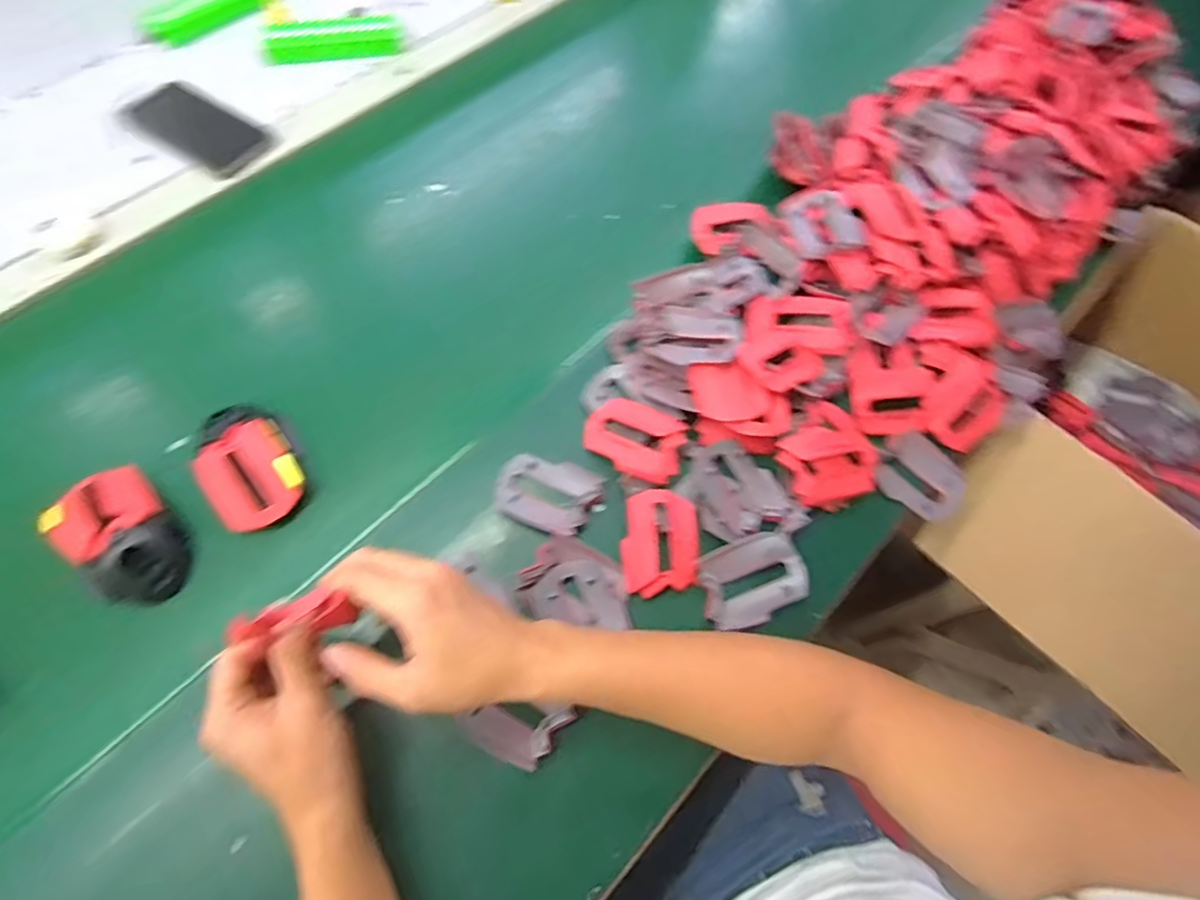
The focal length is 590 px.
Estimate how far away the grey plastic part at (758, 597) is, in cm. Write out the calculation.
Endpoints: (704, 611), (808, 572)
Real size ≈ 8.6 cm
Size in the image = √((808 - 704)² + (611 - 572)²) = 111 px
Distance = focal length × real size / size in the image = 590 × 8.6 / 111 = 45.7 cm
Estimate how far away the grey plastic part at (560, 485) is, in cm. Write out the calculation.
Endpoints: (501, 468), (598, 504)
Real size ≈ 8.5 cm
Size in the image = √((598 - 501)² + (504 - 468)²) = 103 px
Distance = focal length × real size / size in the image = 590 × 8.5 / 103 = 48.7 cm
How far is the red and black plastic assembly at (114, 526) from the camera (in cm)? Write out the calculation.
Endpoints: (77, 483), (171, 597)
Real size ≈ 11.4 cm
Size in the image = √((171 - 77)² + (597 - 483)²) = 148 px
Distance = focal length × real size / size in the image = 590 × 11.4 / 148 = 45.4 cm
